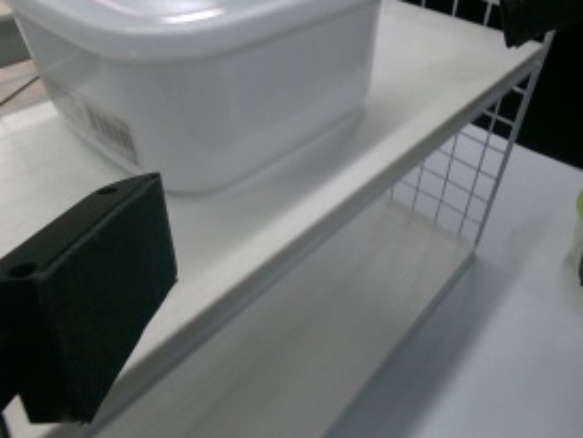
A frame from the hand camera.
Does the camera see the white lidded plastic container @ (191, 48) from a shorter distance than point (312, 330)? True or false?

true

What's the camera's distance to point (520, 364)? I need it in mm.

approx. 335 millimetres

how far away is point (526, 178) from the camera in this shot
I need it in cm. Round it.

approx. 49 centimetres

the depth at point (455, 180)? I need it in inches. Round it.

approx. 19 inches

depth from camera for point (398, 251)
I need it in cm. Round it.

approx. 40 centimetres

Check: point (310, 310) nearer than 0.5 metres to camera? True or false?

true

